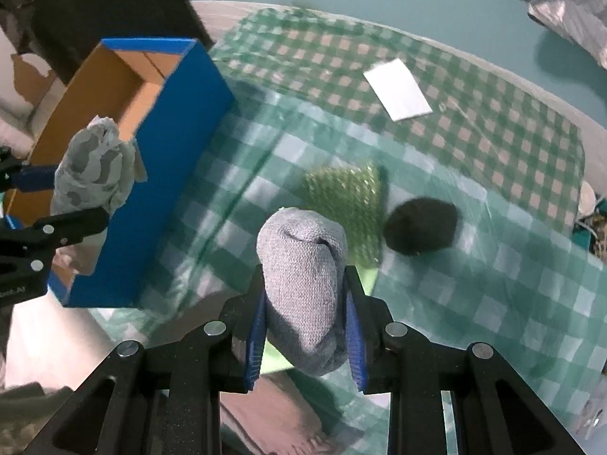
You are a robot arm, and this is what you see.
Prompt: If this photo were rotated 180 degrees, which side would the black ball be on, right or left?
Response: Left.

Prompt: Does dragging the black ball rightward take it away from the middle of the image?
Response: Yes.

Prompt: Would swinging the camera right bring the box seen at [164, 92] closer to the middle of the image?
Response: No.

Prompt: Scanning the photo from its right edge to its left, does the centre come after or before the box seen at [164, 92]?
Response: Before.

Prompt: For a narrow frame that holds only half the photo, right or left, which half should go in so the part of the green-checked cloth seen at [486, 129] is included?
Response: Right.

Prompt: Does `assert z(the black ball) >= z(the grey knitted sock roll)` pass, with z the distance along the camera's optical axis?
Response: Yes.

